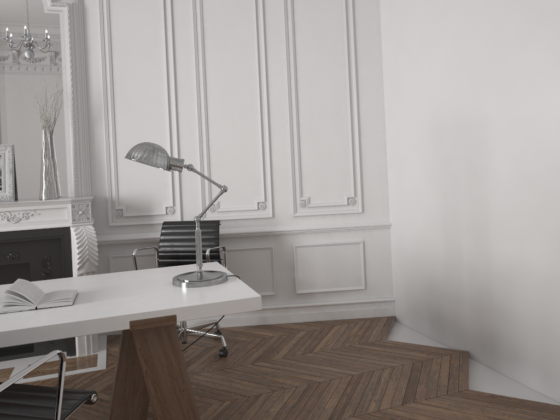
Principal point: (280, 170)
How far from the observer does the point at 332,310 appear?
4064 mm

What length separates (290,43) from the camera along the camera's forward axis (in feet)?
13.3

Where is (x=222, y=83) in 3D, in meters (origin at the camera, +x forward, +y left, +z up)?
(4.03, 0.48, 0.72)

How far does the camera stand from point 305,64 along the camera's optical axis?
4074mm

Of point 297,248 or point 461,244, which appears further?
point 297,248

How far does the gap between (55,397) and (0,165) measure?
260 cm

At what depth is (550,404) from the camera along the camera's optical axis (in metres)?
2.50

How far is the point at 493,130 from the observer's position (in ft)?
9.72

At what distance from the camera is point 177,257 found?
12.0ft

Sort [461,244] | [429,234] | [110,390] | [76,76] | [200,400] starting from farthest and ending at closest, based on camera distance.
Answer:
[76,76], [429,234], [461,244], [110,390], [200,400]

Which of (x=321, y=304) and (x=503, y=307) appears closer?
(x=503, y=307)

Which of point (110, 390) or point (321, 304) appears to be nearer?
point (110, 390)

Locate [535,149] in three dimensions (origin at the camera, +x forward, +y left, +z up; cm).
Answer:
(267, -141, 12)

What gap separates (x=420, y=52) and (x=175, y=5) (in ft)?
6.60

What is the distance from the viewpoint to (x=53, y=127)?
12.6ft

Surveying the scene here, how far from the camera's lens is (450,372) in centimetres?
295

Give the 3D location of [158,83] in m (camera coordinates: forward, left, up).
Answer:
(3.99, 1.00, 0.72)

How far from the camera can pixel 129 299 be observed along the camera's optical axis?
2094 mm

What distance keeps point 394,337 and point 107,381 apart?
2.07m

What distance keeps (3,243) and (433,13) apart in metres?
3.49

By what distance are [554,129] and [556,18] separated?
57 centimetres

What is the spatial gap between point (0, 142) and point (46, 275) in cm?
108

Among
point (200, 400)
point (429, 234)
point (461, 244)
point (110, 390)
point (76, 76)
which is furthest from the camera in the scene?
point (76, 76)
